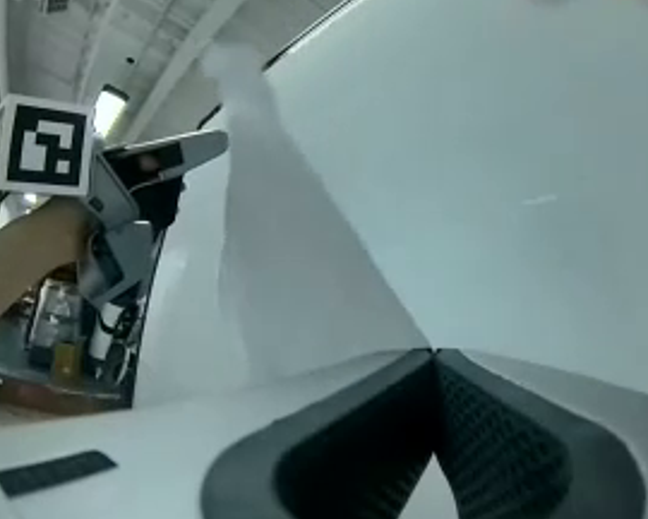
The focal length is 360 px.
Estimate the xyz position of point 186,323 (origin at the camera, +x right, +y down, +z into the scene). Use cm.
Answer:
(-20.7, 9.8, 57.7)

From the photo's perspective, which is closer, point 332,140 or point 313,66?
point 332,140

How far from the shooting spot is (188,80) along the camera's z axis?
238.6cm

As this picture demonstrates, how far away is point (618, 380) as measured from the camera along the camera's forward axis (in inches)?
5.43

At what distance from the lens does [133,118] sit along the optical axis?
3.059 meters

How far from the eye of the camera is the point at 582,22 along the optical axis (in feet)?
0.540

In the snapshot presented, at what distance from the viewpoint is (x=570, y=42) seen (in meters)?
0.172

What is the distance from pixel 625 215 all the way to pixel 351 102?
0.983ft

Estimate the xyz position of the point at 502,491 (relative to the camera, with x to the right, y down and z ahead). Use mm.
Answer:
(39, 60, 79)

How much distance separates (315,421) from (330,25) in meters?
0.557

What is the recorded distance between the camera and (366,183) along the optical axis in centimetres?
31.1

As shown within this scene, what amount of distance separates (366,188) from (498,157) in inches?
5.00

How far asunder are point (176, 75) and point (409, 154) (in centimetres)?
263.6

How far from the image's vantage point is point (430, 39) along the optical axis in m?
0.287

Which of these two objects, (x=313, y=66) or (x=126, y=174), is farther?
(x=313, y=66)

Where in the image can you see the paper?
(286, 258)

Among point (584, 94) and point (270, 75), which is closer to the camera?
point (584, 94)

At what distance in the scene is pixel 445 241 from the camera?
0.230 meters
